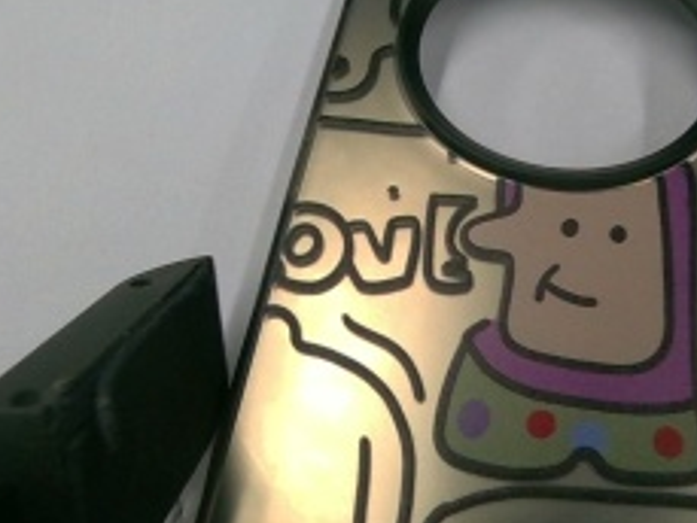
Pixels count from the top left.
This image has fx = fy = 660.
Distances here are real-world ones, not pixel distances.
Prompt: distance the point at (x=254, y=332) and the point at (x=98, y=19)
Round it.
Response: Roughly 3 inches

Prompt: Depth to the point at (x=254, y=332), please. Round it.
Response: Roughly 4 inches

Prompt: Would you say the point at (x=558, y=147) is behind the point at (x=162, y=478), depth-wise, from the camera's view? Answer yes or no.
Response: Yes

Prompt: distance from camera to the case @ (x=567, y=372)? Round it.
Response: Roughly 3 inches

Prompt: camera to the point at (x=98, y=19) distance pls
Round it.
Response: Roughly 6 inches

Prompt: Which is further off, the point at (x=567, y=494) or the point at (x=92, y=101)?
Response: The point at (x=92, y=101)

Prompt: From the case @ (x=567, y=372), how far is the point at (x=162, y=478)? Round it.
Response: Roughly 2 inches

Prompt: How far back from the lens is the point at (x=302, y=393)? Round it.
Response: Roughly 3 inches

